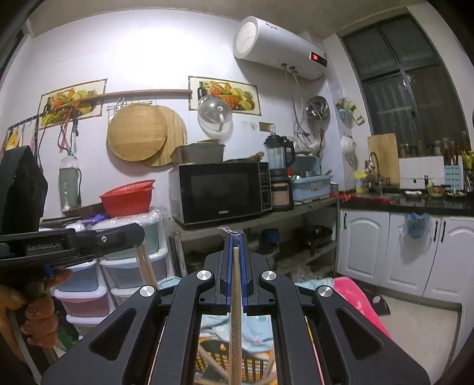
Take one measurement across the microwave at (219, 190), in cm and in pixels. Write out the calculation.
Actual size ~ 25.8 cm
Opposite edges: (217, 163), (222, 220)
Size in the image = sqrt((222 - 217)**2 + (220 - 163)**2) = 57 px
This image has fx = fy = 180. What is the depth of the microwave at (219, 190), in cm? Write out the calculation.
Distance from the camera = focal length * actual size / size in the image = 180 * 25.8 / 57 = 81.5 cm
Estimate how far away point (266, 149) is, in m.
1.07
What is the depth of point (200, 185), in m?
0.77
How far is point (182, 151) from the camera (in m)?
0.77
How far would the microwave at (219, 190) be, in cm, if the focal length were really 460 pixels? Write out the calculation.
Distance from the camera = focal length * actual size / size in the image = 460 * 25.8 / 57 = 208.2 cm
